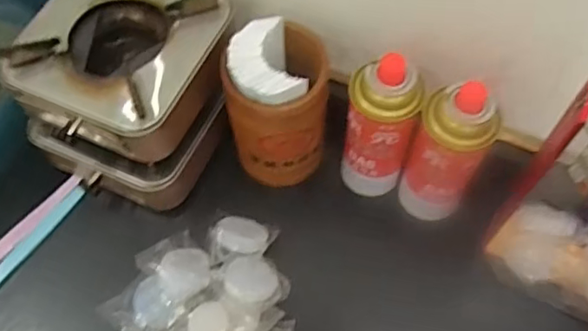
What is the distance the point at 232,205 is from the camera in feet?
2.15

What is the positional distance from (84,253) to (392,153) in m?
0.34

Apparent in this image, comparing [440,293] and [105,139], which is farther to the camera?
[440,293]

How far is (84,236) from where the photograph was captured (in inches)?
24.38

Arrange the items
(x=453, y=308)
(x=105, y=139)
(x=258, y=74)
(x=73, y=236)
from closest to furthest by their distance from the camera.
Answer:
(x=258, y=74)
(x=105, y=139)
(x=73, y=236)
(x=453, y=308)

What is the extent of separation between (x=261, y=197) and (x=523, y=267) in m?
0.29

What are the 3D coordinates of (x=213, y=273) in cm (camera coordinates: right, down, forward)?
(-7.9, 10.6, 56.0)

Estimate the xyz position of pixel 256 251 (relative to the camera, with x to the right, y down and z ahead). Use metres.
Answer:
(-0.038, 0.086, 0.570)

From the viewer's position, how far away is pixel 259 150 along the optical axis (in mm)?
568

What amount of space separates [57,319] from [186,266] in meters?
0.15

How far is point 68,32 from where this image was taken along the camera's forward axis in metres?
0.54

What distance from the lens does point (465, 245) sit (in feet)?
2.24

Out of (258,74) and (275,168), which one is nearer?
(258,74)

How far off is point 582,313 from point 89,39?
54.2 cm

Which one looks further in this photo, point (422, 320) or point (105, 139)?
point (422, 320)

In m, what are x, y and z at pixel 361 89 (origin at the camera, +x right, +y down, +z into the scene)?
(0.059, -0.067, 0.502)

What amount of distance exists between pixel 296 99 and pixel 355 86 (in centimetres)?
5.3

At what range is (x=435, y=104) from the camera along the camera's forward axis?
0.49 metres

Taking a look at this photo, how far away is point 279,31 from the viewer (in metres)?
0.53

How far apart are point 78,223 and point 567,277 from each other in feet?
1.67

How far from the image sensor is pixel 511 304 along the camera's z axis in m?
0.66

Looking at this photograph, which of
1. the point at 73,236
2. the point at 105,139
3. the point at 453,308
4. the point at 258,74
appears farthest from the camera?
the point at 453,308

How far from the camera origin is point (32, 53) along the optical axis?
522 mm
